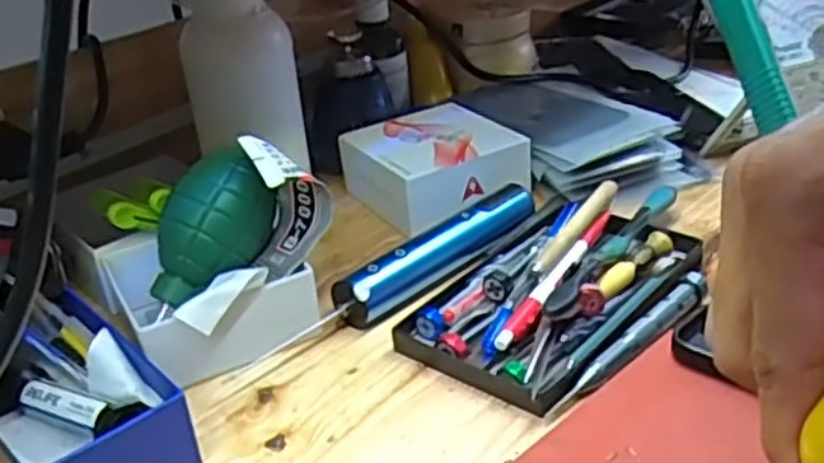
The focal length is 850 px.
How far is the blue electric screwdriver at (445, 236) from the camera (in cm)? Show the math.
Edges: (335, 304), (532, 196)
Actual size parallel to the image plane ≈ 13.7 cm
Size in the image = sqrt((532 - 335)^2 + (304 - 196)^2) = 225 px
Distance from the camera = focal length * actual size / size in the image = 850 * 13.7 / 225 = 51.8 cm
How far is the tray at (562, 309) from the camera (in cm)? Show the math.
Edges: (393, 345), (675, 200)
Actual size parallel to the image plane ≈ 18.0 cm
Size in the image = sqrt((675 - 393)^2 + (345 - 200)^2) = 317 px
Distance from the camera = focal length * actual size / size in the image = 850 * 18.0 / 317 = 48.3 cm
